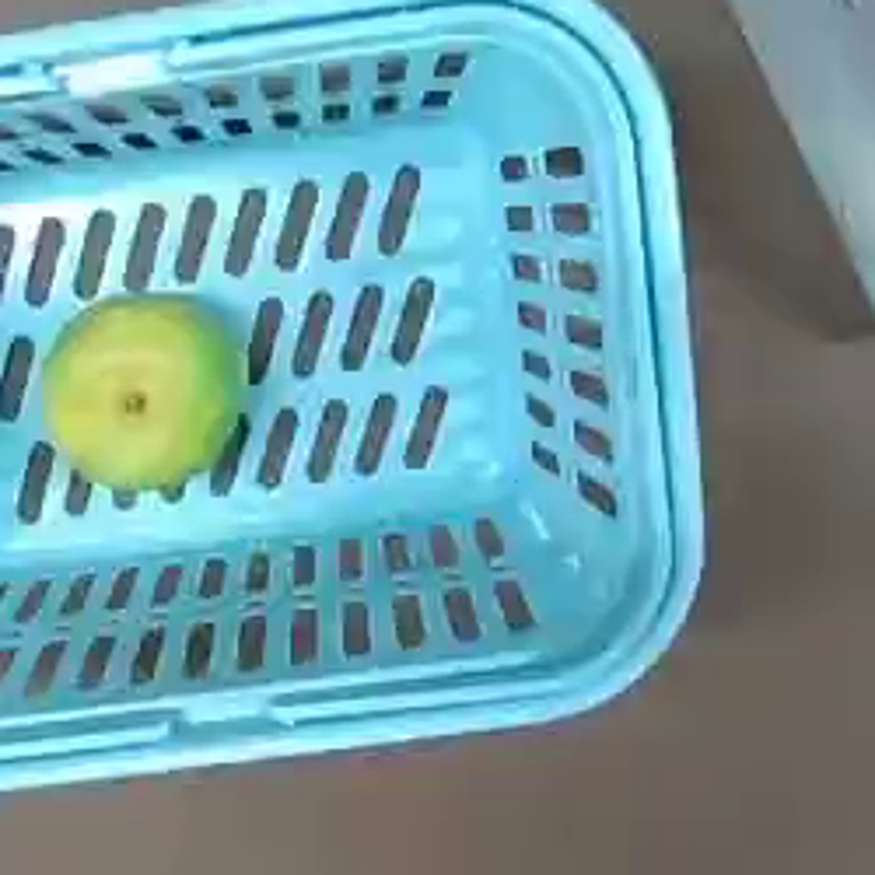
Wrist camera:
The green apple @ (141, 379) is approximately 8 cm in width.
The camera sees the green apple @ (141, 379) at a depth of 53 cm.
